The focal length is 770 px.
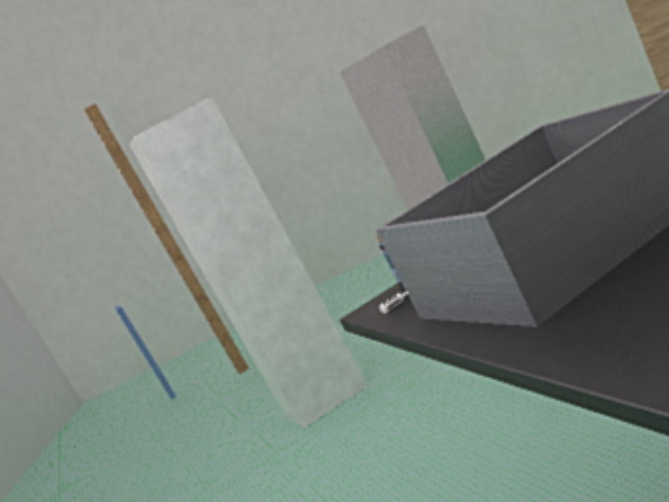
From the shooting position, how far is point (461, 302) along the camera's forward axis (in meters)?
1.17

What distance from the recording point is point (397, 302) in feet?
4.68

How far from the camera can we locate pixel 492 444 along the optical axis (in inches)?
80.83

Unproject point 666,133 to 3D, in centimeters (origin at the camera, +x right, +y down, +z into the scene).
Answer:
(48.8, -17.2, 115.2)

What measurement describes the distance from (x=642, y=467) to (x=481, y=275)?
0.86 m

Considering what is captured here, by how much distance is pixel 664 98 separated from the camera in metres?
1.15

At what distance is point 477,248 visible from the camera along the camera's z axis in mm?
1060

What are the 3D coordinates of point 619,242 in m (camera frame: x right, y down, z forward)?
(0.406, -0.011, 1.106)

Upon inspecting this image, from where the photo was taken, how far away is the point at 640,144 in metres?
1.13

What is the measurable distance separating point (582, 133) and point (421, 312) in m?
0.42

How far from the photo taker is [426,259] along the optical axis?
1190 millimetres

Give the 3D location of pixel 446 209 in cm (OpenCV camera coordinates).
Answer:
(19.0, -7.0, 132.6)

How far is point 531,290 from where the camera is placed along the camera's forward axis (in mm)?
1036

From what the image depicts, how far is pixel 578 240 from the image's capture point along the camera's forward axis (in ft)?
3.52

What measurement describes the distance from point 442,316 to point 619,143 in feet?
1.21
